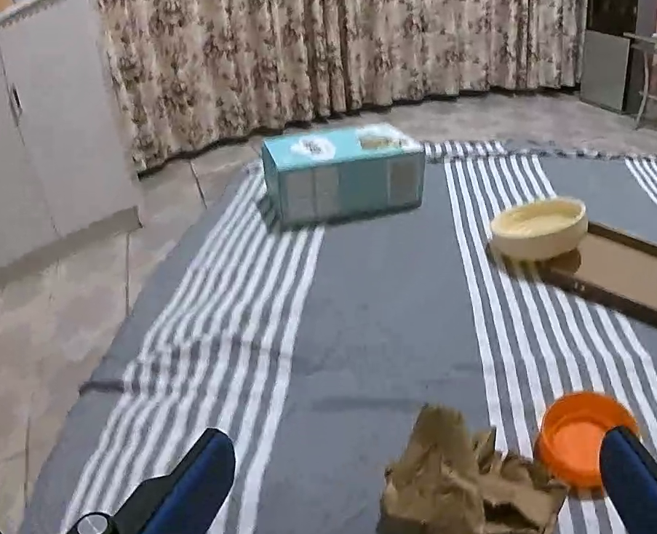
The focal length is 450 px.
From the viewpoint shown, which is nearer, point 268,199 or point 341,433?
point 341,433

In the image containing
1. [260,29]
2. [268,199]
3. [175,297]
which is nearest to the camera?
[175,297]

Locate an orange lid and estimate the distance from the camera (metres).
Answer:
[583,438], 0.145 metres

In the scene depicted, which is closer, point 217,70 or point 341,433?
point 341,433

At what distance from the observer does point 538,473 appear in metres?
0.123

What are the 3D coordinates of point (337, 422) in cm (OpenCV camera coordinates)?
(0.2, 6.4, 17.8)

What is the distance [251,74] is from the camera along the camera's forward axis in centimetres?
204.9

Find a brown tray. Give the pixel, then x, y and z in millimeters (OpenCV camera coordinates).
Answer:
(626, 274), at (177, 1, 228)

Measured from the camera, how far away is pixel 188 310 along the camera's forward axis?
25.0cm

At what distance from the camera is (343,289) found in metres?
0.252

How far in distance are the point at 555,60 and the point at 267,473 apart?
309.9 centimetres

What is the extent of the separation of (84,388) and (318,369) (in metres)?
0.131

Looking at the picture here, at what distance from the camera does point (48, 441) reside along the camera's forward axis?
2.658 feet

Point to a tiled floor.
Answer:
(1, 369)

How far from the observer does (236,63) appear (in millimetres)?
1992

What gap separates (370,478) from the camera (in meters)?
0.154

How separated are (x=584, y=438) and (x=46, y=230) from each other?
69.33 inches

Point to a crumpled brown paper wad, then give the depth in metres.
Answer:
[474, 500], 0.100 metres

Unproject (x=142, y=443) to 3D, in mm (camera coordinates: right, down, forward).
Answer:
(-85, 74, 176)

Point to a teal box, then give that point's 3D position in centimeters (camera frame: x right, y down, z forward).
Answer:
(343,172), at (0.9, -6.5, 30.5)

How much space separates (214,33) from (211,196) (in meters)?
0.847

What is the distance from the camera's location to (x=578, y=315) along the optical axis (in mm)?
208

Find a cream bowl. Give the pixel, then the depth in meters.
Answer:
(539, 227), 0.255 meters
